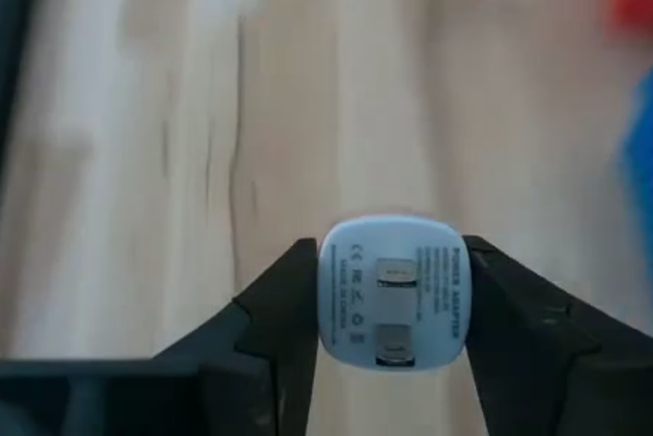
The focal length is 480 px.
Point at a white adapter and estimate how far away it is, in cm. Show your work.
Position in the image: (394, 290)
Opposite edges: (394, 216), (394, 369)
Apparent size = 369 − 216 = 153 px
Real size ≈ 2.8 cm
Distance = focal length × real size / apparent size = 480 × 2.8 / 153 = 8.8 cm
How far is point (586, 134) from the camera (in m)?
0.23
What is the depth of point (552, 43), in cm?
24.0
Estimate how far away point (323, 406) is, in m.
0.21
